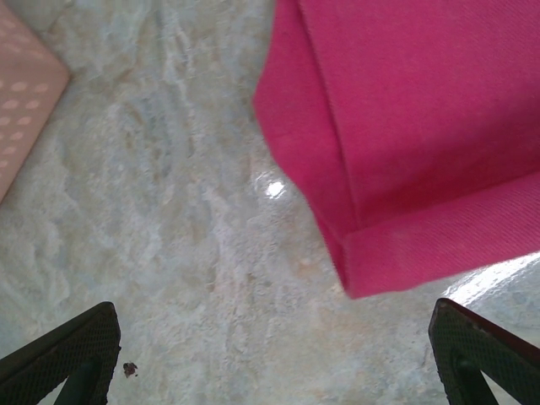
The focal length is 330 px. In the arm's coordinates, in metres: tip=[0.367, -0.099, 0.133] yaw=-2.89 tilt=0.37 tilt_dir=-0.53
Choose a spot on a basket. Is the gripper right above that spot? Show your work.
Basket: pixel (21, 102)
Spot straight below the gripper: (323, 220)
Error right in the image ≈ -0.202 m
Error up in the image ≈ 0.078 m
Image right, in the arm's axes = (cos(yaw), sin(yaw)) = (cos(-2.89), sin(-2.89)) = (-0.969, -0.249)
Image up, in the arm's axes = (-sin(yaw), cos(yaw)) = (0.249, -0.969)
Move = error right × image right + error up × image up = -0.202 × (-0.969, -0.249) + 0.078 × (0.249, -0.969) = (0.215, -0.025) m
Target = tip + move = (0.367, -0.099) + (0.215, -0.025) = (0.582, -0.124) m
Distance to move = √(0.215² + (-0.025)²) = 0.216 m
Lined up (within 0.02 m)? 0.216 ≥ 0.02, so no
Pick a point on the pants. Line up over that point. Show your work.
Pants: pixel (422, 126)
Spot straight below the gripper: (323, 220)
Error right in the image ≈ 0.053 m
Error up in the image ≈ 0.056 m
Image right, in the arm's axes = (cos(yaw), sin(yaw)) = (cos(-2.89), sin(-2.89)) = (-0.969, -0.249)
Image up, in the arm's axes = (-sin(yaw), cos(yaw)) = (0.249, -0.969)
Move = error right × image right + error up × image up = 0.053 × (-0.969, -0.249) + 0.056 × (0.249, -0.969) = (-0.037, -0.067) m
Target = tip + move = (0.367, -0.099) + (-0.037, -0.067) = (0.330, -0.166) m
Distance to move = √((-0.037)² + (-0.067)²) = 0.077 m
Already lined up (within 0.02 m)? 0.077 ≥ 0.02, so no
